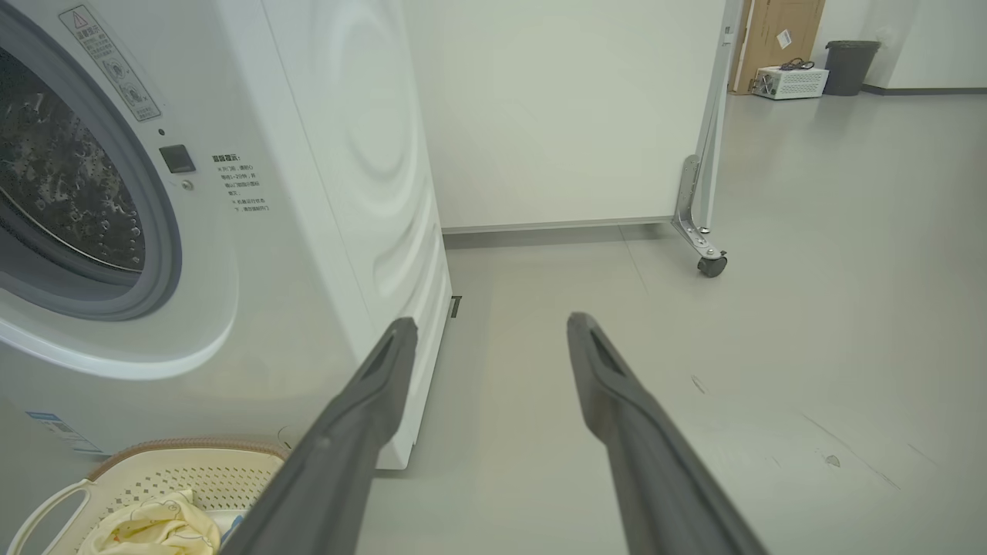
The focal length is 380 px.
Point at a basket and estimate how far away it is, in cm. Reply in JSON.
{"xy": [193, 466], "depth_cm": 48.3}
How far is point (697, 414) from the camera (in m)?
0.599
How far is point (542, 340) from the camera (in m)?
0.765
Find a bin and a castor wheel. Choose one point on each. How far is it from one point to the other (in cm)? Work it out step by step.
Bin: pixel (848, 66), depth ≈ 230.1 cm
Castor wheel: pixel (711, 266), depth ≈ 87.6 cm
Difference in the image plane ≈ 217.3 cm
Depth difference = 230.1 - 87.6 = 142.5 cm
Distance = √(difference in the image plane² + depth difference²) = √(217.3² + 142.5²) = 259.9 cm
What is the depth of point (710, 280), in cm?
87.3
